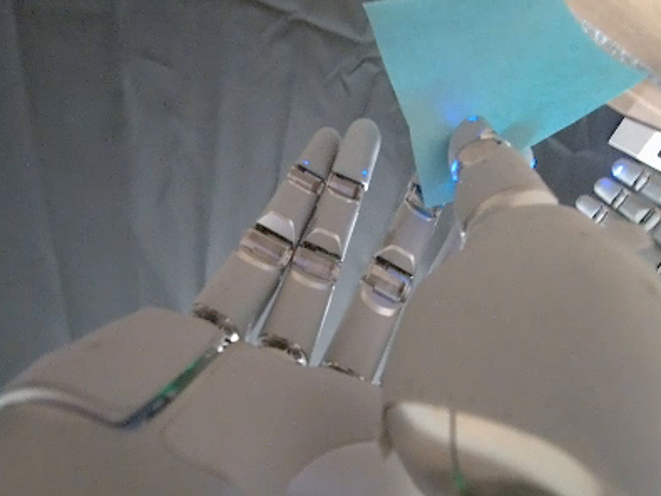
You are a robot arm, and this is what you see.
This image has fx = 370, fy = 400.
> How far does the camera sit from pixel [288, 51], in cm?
That's 48 cm.
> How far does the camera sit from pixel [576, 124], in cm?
63 cm, roughly.
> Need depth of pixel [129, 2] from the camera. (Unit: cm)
44 cm, roughly.
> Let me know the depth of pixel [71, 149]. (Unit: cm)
Somewhere near 51 cm.
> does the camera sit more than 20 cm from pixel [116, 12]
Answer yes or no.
yes
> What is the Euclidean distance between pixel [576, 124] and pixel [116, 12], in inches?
About 27 in apart.
